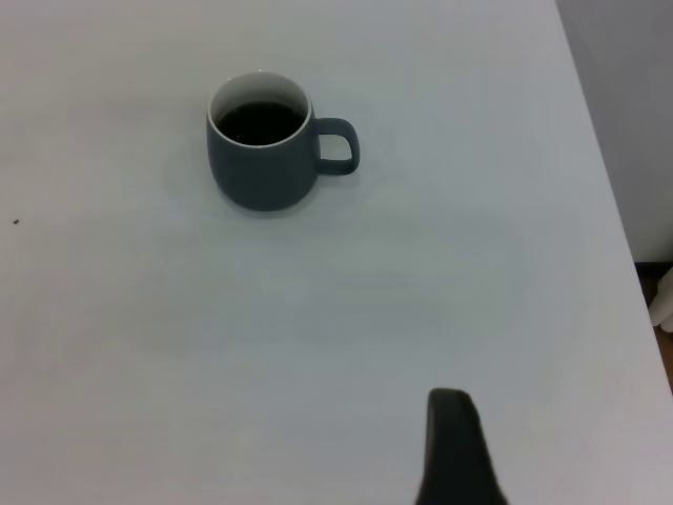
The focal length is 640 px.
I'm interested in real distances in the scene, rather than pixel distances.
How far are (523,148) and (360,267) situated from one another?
20.7cm

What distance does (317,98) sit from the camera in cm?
62.3

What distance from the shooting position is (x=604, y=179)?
59.8 centimetres

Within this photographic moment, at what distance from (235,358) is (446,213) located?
8.88 inches

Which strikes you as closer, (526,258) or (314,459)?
(314,459)

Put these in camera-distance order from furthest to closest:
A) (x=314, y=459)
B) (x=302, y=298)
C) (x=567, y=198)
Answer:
(x=567, y=198) → (x=302, y=298) → (x=314, y=459)

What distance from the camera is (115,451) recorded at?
1.478ft

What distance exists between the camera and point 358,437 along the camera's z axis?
466 millimetres

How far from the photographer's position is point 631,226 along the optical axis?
139.8 cm

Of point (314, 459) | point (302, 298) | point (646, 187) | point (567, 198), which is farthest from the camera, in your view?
point (646, 187)

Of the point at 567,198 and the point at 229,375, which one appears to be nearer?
the point at 229,375

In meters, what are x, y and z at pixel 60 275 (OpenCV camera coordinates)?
(-0.215, 0.014, 0.514)

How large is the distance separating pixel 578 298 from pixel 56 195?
44.9cm

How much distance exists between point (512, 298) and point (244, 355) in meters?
0.224

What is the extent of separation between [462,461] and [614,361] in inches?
18.27

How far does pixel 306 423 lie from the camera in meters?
0.469

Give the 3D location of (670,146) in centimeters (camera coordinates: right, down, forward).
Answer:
(61.0, -20.0, 116.1)

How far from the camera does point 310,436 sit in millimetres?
464

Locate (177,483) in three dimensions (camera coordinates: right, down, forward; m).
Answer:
(-0.105, 0.155, 0.443)

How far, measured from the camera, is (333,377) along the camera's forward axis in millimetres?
488

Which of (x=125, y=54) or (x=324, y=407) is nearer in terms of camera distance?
(x=324, y=407)

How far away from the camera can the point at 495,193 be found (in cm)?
58.3

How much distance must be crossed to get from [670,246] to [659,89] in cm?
56.5
